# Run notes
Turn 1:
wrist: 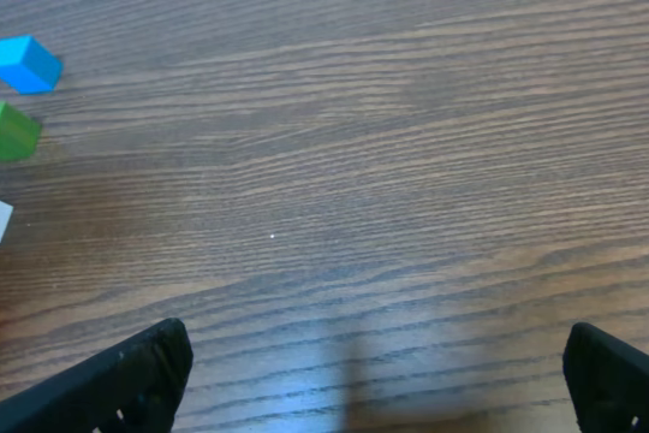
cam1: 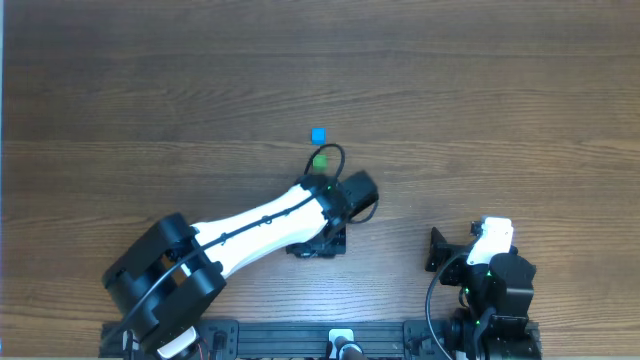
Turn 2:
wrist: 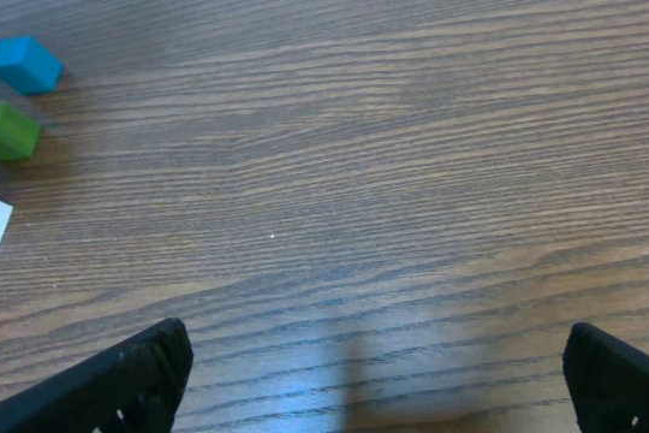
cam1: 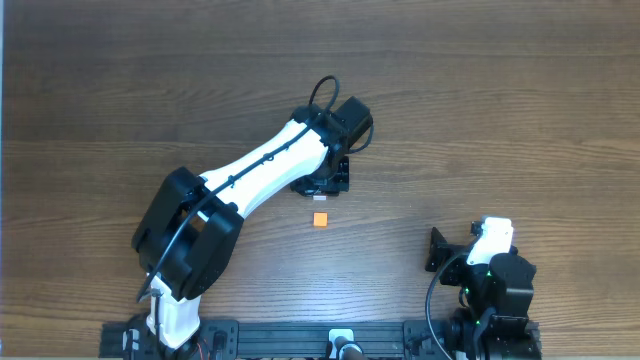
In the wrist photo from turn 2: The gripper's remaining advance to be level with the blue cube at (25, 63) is 216 millimetres.
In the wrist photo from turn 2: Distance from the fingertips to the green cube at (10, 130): 292 millimetres.
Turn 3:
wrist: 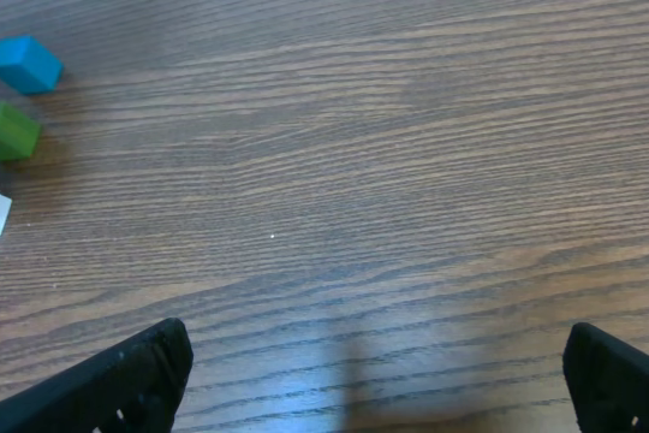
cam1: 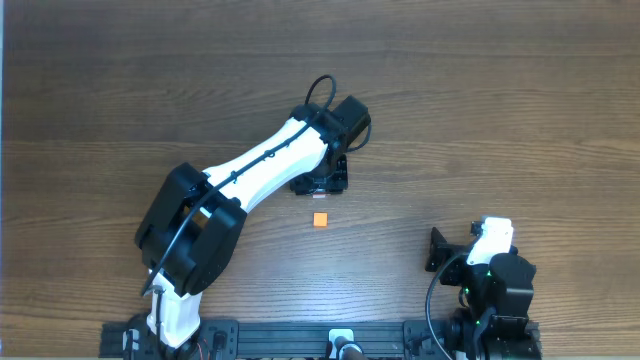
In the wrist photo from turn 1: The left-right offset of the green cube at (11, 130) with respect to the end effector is 236 millimetres to the left.
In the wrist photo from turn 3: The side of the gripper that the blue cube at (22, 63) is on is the left.
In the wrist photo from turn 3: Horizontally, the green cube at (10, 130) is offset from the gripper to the left.
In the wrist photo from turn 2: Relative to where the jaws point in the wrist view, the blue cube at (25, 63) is 41 millimetres up.
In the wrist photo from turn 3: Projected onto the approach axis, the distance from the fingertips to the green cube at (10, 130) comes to 170 millimetres.
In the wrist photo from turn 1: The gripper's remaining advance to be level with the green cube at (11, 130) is 171 millimetres.
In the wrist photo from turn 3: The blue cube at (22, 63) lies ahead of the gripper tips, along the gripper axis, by 213 millimetres.
